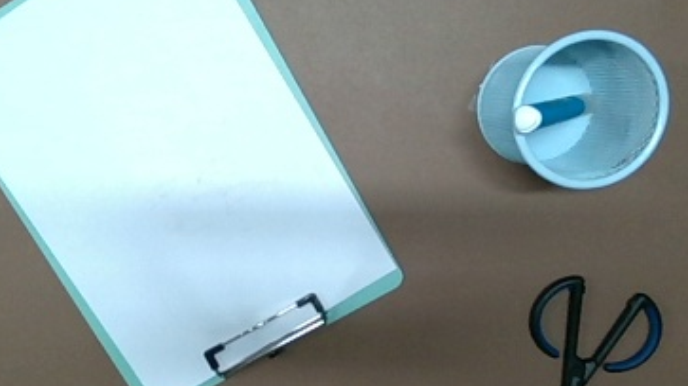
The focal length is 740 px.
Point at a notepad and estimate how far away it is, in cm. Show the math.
Pixel: (127, 99)
Edge pixels: (32, 237), (299, 85)
Size in pixels = √((299 - 32)² + (237 - 85)²) = 307 px
True size ≈ 22.3 cm
Depth = focal length × true size / size in pixels = 740 × 22.3 / 307 = 53.8 cm
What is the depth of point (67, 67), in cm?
51.1
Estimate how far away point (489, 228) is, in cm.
53.2
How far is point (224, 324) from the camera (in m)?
0.547
